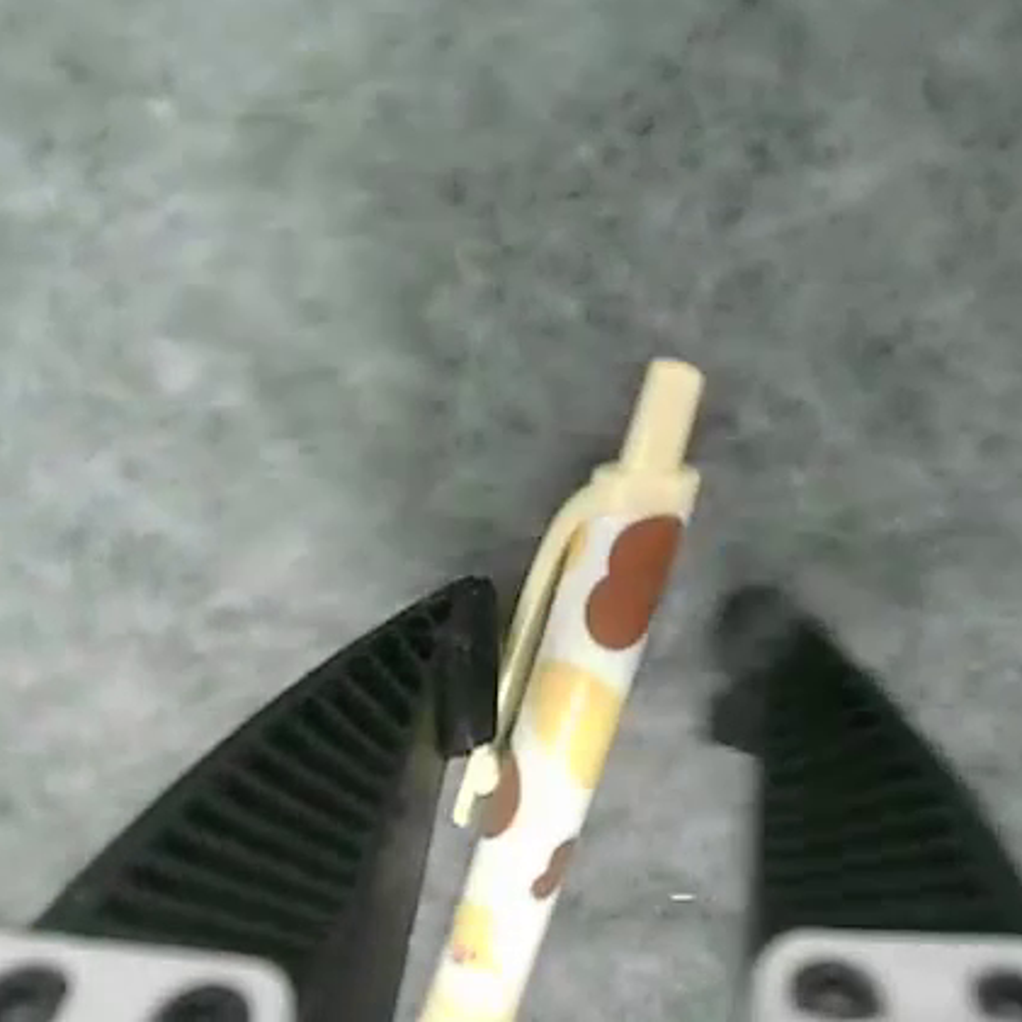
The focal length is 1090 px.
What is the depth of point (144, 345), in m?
0.119
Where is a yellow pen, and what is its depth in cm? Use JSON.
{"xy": [595, 586], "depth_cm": 11.4}
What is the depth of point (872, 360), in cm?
11.3
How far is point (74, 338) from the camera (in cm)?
12.0
